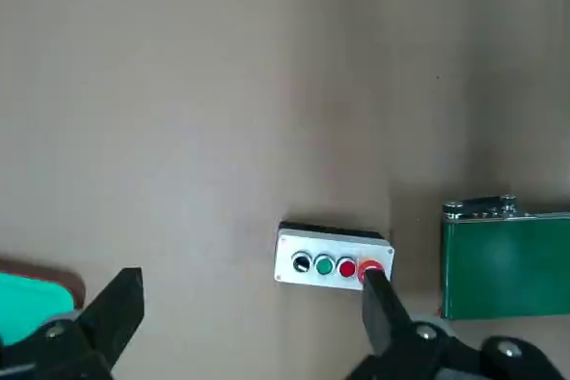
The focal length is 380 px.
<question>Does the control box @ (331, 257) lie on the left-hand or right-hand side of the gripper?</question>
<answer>Right.</answer>
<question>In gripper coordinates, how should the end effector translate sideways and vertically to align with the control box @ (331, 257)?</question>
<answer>Right by 8.2 centimetres / down by 14.7 centimetres.</answer>
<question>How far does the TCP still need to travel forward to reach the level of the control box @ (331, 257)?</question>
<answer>Around 36.9 centimetres.</answer>
